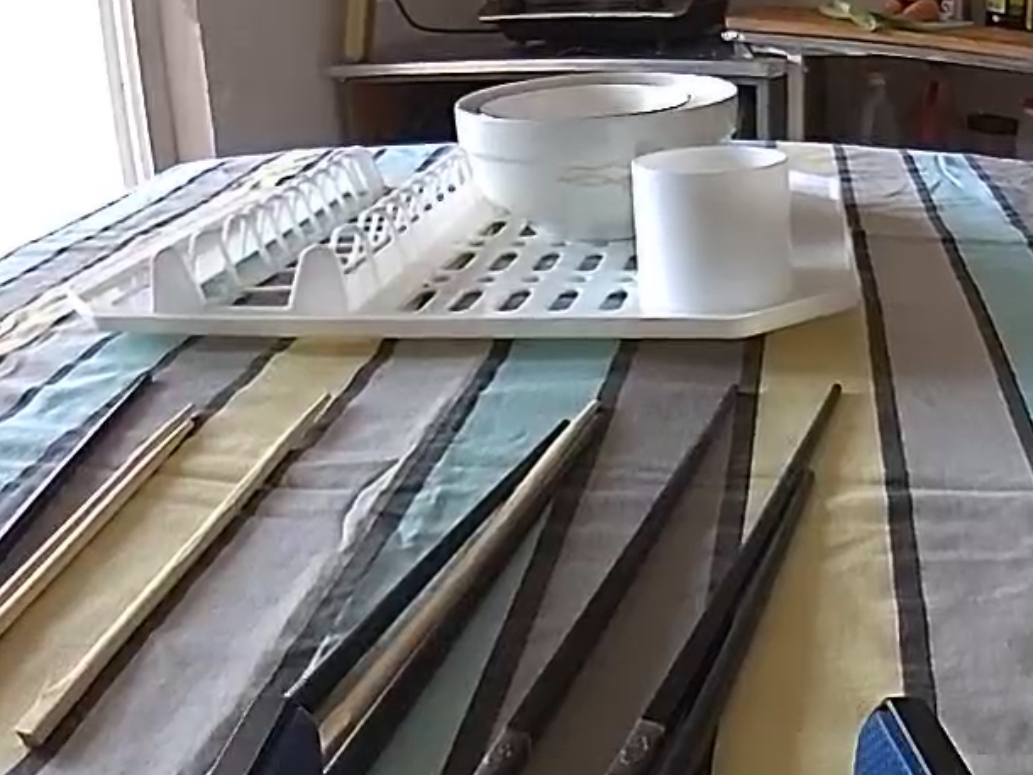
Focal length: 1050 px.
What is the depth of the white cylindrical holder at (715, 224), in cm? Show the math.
Actual span ≈ 6.3 cm
Edges: (635, 234), (789, 226)
Apparent span = √((789 − 635)² + (234 − 226)²) = 154 px
Distance from the camera = focal length × actual span / apparent span = 1050 × 6.3 / 154 = 43.0 cm
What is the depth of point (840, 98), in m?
1.58
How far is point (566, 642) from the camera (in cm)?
25.6
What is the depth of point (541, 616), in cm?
26.8
